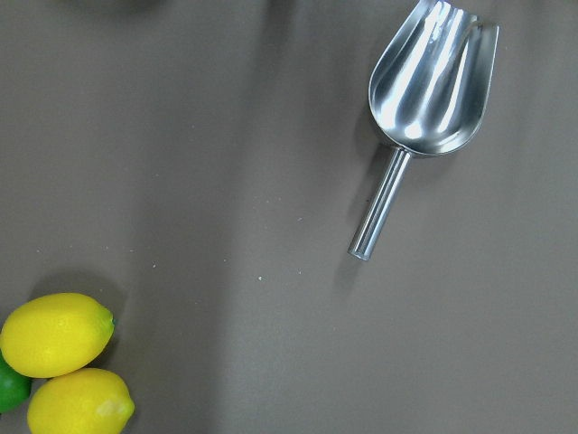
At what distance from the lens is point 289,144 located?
1.237ft

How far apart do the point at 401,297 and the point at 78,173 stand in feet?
1.03

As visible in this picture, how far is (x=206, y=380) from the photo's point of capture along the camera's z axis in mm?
390

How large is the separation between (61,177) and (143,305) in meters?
0.14

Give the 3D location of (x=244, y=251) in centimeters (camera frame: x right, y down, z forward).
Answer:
(-4.2, 3.3, 38.3)

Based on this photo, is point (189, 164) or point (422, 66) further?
point (189, 164)

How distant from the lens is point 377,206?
0.33 meters

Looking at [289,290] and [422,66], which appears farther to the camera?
[289,290]

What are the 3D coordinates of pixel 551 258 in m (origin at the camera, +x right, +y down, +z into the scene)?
(0.242, 0.039, 0.386)

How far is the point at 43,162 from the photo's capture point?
0.37m

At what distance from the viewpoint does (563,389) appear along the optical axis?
1.296ft

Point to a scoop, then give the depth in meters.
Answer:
(424, 82), 0.350 meters

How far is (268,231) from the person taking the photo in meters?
0.38

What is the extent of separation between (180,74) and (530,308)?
38.7 cm

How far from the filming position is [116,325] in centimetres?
38.5

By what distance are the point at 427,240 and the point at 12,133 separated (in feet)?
1.27

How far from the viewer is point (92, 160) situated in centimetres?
37.5

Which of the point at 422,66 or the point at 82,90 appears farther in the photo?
the point at 82,90
